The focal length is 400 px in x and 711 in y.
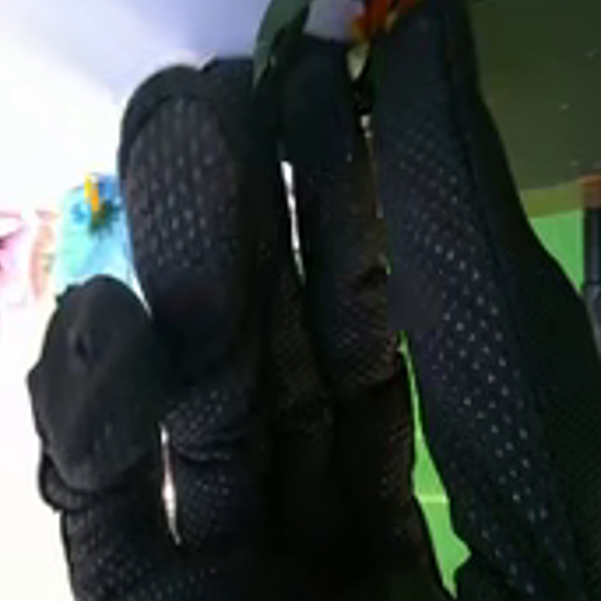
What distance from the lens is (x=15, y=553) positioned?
2.498m

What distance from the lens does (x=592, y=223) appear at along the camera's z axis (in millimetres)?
397

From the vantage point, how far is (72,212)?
15.9 centimetres

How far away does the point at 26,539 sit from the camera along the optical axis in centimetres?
250.1

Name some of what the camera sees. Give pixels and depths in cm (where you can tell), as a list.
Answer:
- pink bloom [1,272]
- blue bloom [96,240]: 15.4 cm

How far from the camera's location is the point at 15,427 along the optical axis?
2.500 meters

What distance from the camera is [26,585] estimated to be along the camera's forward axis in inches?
98.27

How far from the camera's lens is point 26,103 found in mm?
111

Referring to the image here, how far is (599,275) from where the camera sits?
1.291 ft
